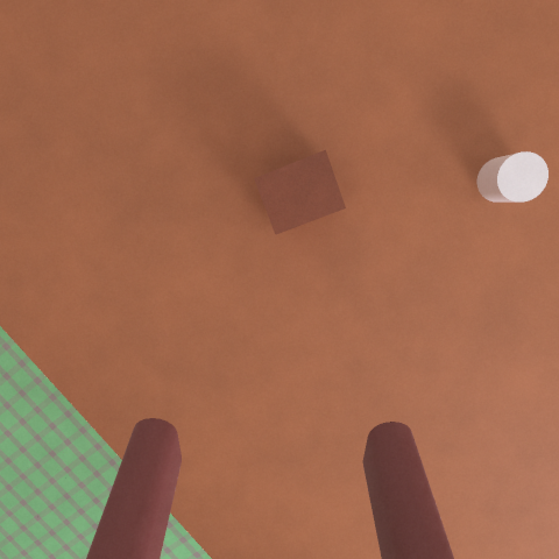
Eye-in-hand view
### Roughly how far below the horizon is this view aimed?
79°

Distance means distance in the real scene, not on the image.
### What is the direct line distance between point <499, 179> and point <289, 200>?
12.4 centimeters

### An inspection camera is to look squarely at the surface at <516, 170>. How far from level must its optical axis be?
90°

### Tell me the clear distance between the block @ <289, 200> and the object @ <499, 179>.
9.1 centimeters

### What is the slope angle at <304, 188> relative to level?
0°

